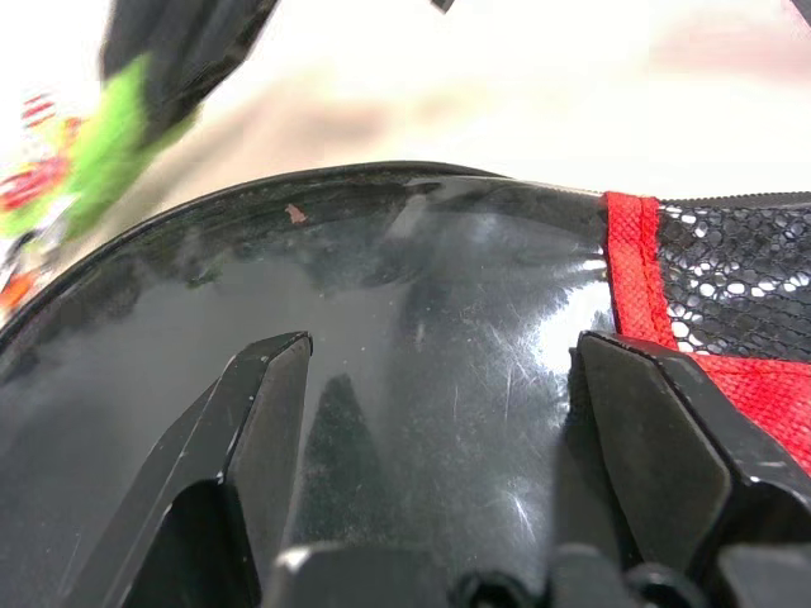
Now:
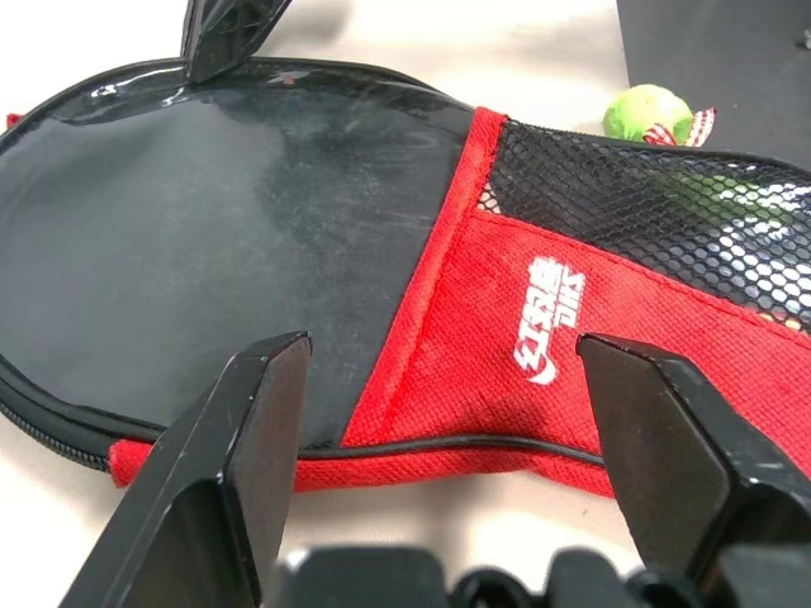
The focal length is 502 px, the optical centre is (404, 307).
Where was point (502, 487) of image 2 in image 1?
out of view
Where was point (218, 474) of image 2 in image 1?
on the gripper
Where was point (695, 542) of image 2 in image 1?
on the gripper
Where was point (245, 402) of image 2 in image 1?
on the gripper
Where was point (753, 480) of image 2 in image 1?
on the gripper
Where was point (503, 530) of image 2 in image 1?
out of view
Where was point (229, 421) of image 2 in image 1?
on the gripper
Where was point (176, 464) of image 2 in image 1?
on the gripper
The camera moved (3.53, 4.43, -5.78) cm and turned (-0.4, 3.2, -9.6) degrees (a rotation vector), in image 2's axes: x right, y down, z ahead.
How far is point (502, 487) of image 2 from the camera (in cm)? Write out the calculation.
In image 1: out of view, so can't triangulate
Depth by eye ≈ 12.4 cm
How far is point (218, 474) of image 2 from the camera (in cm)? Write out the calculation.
In image 1: it moves with the camera, so can't triangulate
Depth by eye ≈ 6.0 cm
